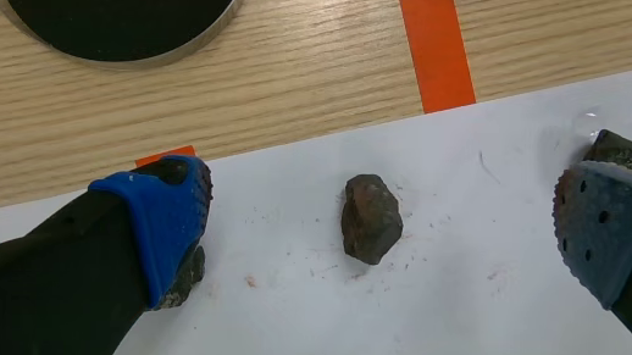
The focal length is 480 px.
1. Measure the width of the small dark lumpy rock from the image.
2.1 centimeters
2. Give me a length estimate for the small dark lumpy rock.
3.0 centimeters
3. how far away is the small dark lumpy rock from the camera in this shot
15.0 centimeters
